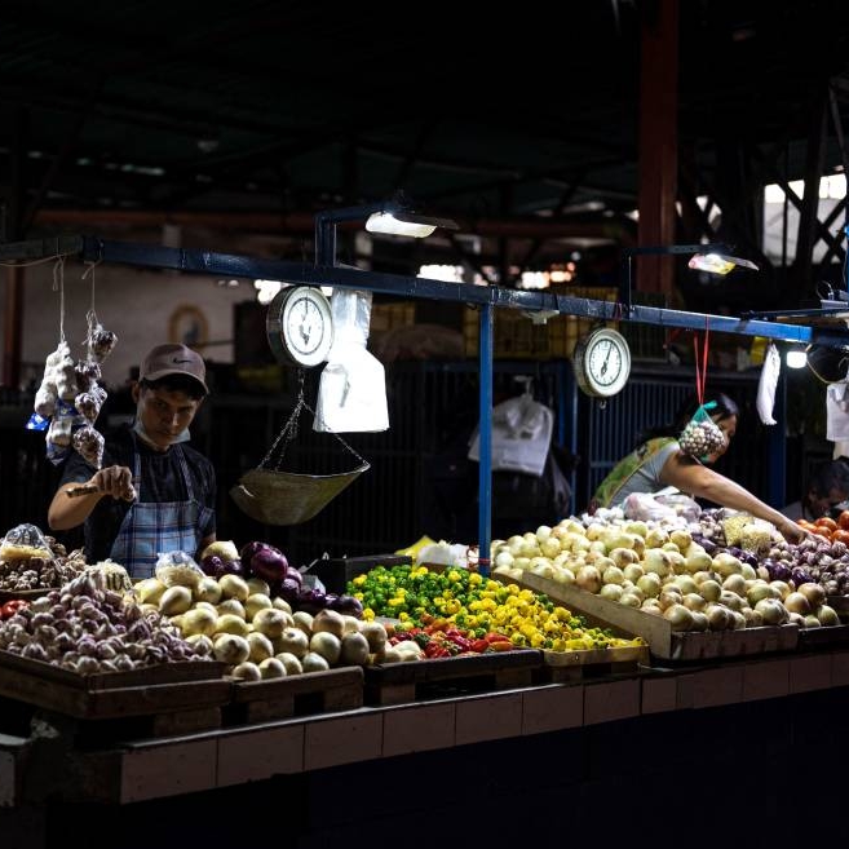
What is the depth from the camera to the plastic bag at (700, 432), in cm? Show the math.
Opposite edges: (706, 403), (706, 463)
True span across the view ≈ 32.3 cm
Span in the image = 463 − 403 = 60 px
Focal length ≈ 1350 px
Distance = focal length × true span ÷ span in the image = 1350 × 32.3 ÷ 60 = 726.7 cm
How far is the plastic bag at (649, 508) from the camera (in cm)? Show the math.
Opposite edges: (622, 511), (675, 512)
True span across the view ≈ 27.9 cm
Span in the image = √((675 − 622)² + (512 − 511)²) = 53 px
Distance = focal length × true span ÷ span in the image = 1350 × 27.9 ÷ 53 = 710.7 cm
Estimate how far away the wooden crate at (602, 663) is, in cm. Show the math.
Opposite edges: (543, 667), (649, 658)
True span across the view ≈ 37.1 cm
Span in the image = √((649 − 543)² + (667 − 658)²) = 106 px
Distance = focal length × true span ÷ span in the image = 1350 × 37.1 ÷ 106 = 472.5 cm
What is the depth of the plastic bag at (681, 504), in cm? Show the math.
Opposite edges: (656, 494), (698, 519)
True span across the view ≈ 26.2 cm
Span in the image = √((698 − 656)² + (519 − 494)²) = 49 px
Distance = focal length × true span ÷ span in the image = 1350 × 26.2 ÷ 49 = 721.8 cm
